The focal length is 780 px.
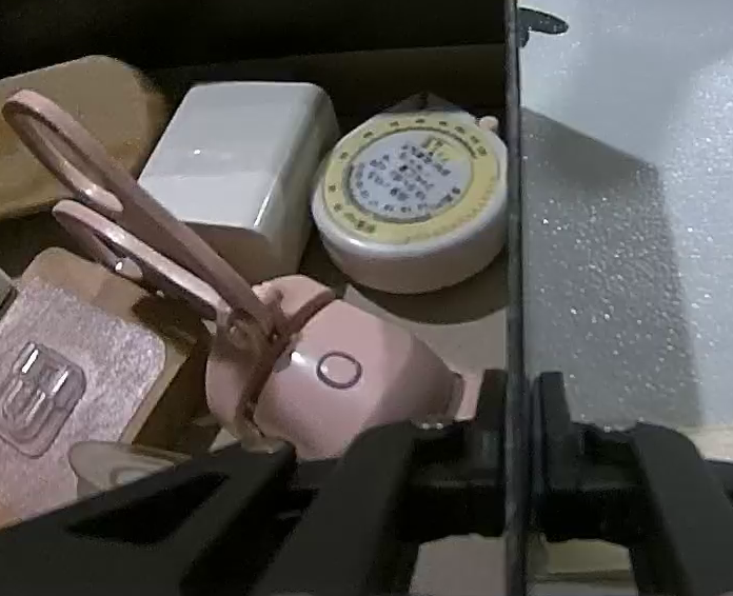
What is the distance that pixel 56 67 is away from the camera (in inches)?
8.47

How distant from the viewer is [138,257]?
18.1cm

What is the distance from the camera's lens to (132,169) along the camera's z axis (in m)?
0.209

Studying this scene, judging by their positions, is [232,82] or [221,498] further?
[232,82]

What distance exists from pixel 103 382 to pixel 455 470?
0.113m

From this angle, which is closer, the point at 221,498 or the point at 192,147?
the point at 221,498

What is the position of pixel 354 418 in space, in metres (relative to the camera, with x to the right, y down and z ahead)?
(-0.003, 0.024, 0.156)

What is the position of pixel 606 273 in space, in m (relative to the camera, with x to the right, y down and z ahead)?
(0.059, -0.006, 0.187)

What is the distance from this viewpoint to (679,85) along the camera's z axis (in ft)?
0.714

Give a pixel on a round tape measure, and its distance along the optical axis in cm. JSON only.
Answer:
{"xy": [412, 202], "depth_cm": 18.7}

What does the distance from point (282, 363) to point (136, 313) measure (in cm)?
4.5

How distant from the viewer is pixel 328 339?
166mm

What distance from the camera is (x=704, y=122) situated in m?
0.207

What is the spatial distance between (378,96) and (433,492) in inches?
5.89

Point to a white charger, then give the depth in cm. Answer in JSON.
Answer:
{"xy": [243, 160], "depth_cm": 19.3}

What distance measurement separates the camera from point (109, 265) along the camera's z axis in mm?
199

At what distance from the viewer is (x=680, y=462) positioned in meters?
0.080

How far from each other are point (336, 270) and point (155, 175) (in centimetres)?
5.3

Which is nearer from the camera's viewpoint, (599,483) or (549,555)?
(599,483)
